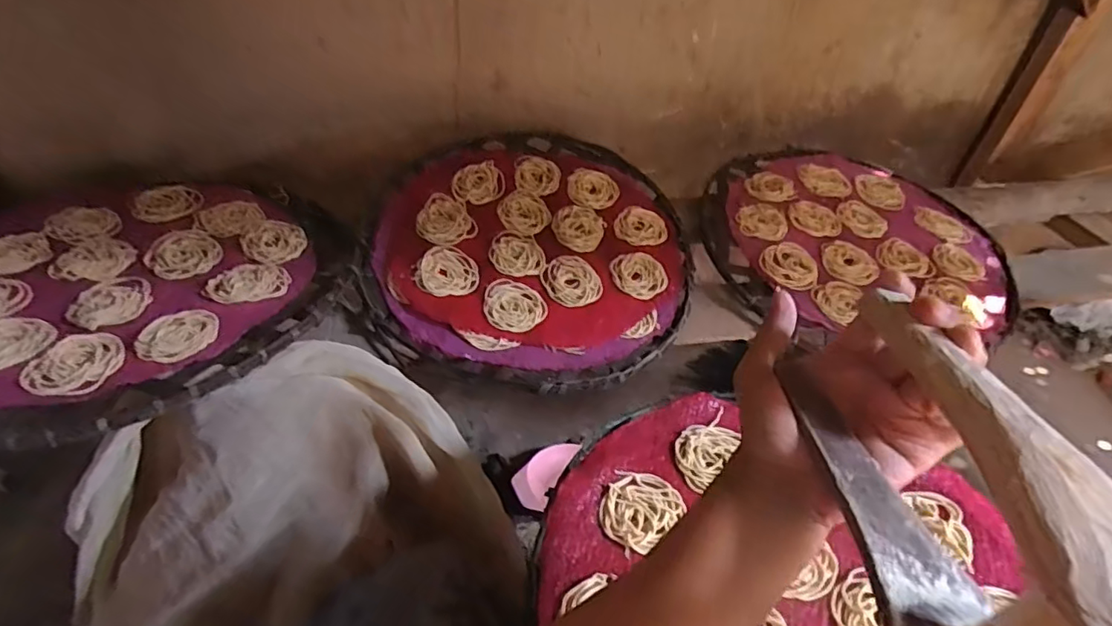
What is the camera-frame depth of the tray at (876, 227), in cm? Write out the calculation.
Edges: (698, 205), (1017, 298)
True size parallel to the image plane ≈ 44.4 cm
Size in the image = √((1017 − 698)² + (298 − 205)²) = 332 px
Focal length ≈ 580 px
Depth = focal length × true size ÷ size in the image = 580 × 44.4 ÷ 332 = 77.6 cm
